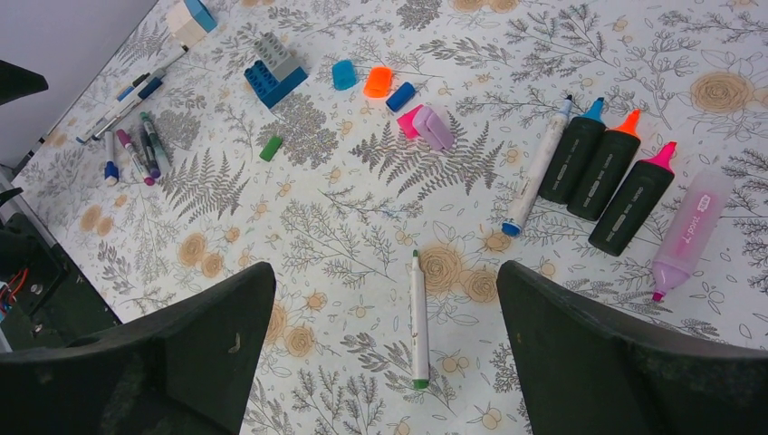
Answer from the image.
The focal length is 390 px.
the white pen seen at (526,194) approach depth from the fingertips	13.9 centimeters
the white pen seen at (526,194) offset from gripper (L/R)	right 11.3 centimeters
